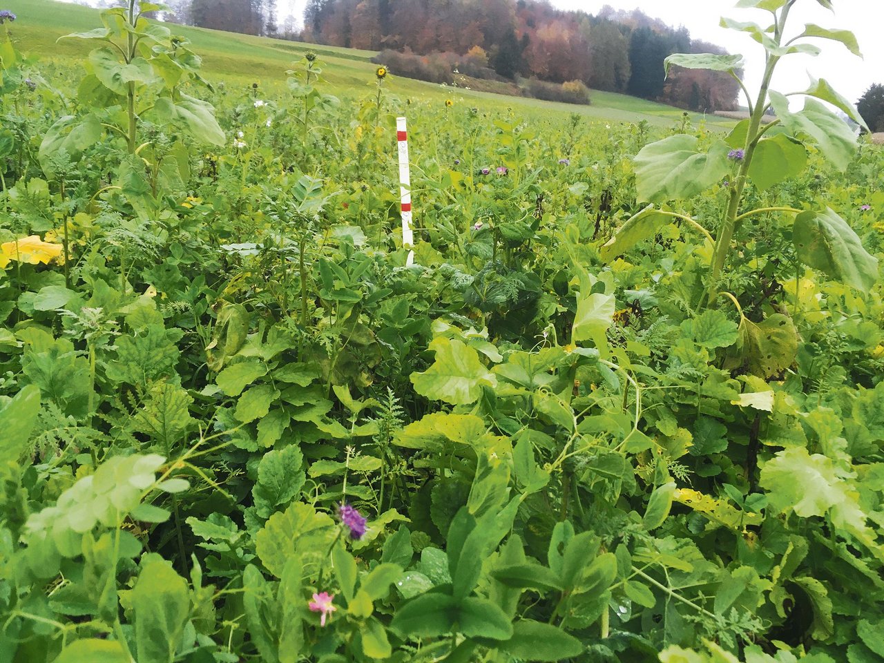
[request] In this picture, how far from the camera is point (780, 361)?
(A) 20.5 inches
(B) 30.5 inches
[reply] B
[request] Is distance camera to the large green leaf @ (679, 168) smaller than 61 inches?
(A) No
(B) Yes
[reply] B
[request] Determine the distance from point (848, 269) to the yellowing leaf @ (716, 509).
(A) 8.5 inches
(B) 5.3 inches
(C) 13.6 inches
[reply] C
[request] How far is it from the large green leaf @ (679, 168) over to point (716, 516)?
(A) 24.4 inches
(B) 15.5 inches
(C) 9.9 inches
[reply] B
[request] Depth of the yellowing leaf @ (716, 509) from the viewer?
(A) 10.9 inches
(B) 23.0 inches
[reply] B
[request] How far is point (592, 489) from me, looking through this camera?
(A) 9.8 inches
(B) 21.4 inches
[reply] B
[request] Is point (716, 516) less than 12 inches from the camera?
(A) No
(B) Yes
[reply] A
